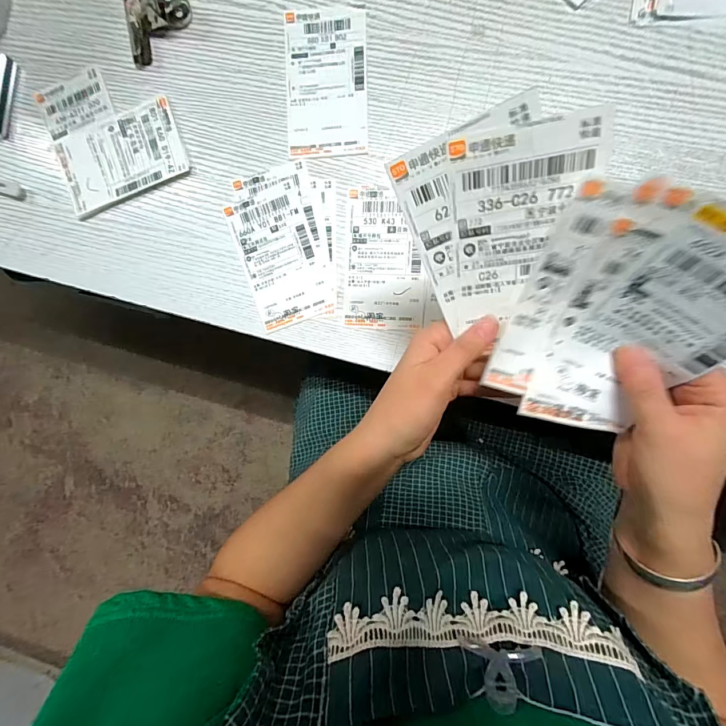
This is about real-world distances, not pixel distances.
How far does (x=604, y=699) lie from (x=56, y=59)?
0.668 meters

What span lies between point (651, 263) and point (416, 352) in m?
0.134

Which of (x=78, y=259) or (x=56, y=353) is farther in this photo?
(x=56, y=353)

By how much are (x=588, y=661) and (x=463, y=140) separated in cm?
28.6

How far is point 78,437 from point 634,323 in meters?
1.448

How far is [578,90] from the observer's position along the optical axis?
319 mm

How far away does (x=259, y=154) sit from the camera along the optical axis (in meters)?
0.359

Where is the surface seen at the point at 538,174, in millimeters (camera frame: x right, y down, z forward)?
(90, -97, 193)

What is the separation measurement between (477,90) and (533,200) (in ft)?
0.659

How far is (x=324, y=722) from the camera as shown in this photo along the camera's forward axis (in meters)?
0.177

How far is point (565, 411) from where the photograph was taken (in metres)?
0.248

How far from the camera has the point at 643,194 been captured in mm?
177

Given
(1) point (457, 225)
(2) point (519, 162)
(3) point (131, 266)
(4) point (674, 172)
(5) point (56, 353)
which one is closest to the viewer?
(2) point (519, 162)

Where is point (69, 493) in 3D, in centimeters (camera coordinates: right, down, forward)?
(-92.4, 40.9, 117.9)

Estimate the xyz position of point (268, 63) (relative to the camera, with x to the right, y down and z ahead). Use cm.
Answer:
(-8.8, -28.0, 35.0)

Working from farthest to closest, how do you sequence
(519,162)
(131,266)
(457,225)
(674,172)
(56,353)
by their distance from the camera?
(56,353) > (131,266) > (674,172) > (457,225) > (519,162)

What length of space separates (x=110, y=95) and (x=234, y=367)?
2.479 ft

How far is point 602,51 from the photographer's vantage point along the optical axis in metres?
0.315

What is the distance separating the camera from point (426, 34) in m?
0.330

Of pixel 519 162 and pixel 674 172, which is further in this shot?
pixel 674 172

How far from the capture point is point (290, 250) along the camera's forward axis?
36.2cm

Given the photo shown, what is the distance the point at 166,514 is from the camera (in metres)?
1.136

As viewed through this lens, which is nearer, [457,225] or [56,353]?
[457,225]
